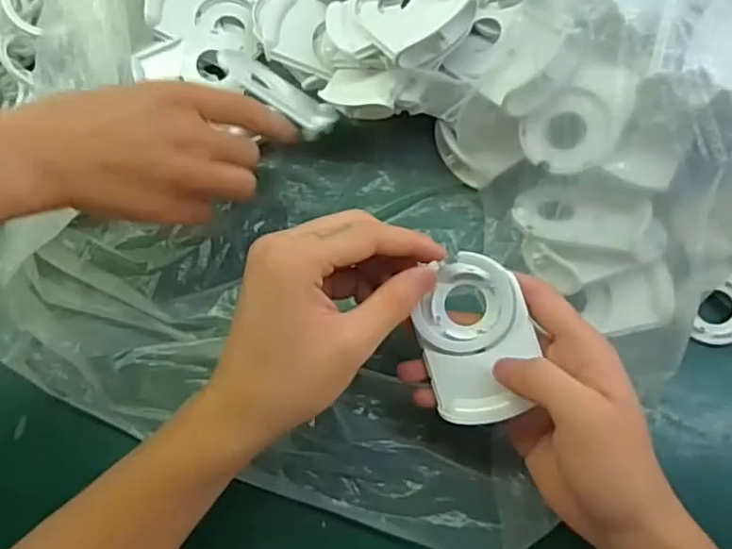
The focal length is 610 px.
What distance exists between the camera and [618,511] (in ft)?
0.866

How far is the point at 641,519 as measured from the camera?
263 millimetres

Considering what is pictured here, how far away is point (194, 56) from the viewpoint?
1.439 ft

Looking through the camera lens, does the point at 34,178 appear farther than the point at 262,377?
Yes

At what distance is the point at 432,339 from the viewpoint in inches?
12.41

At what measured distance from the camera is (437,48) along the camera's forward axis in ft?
1.171

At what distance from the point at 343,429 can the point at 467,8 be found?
0.249m

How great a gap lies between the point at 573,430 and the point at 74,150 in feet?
0.871

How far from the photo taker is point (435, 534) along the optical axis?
0.331 metres

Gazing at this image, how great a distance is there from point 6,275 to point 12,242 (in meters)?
0.021

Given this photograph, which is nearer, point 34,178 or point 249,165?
point 34,178

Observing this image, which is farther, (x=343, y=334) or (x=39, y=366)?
(x=39, y=366)

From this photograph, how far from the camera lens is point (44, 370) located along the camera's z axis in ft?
1.220

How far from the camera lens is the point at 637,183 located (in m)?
0.367

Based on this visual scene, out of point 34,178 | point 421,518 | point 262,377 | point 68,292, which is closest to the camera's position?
point 262,377

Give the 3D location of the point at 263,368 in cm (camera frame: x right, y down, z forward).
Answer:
(-4.4, 4.0, 26.4)

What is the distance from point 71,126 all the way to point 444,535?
0.924 feet

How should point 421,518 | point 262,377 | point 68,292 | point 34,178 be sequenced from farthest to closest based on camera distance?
point 68,292
point 421,518
point 34,178
point 262,377

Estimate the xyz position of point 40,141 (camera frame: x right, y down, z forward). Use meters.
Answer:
(-0.152, -0.062, 0.287)

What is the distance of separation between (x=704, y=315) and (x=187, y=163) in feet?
1.047

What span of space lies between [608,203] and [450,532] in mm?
217

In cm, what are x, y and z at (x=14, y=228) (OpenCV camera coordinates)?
(-21.5, -2.8, 37.5)

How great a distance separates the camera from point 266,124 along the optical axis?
0.363 m
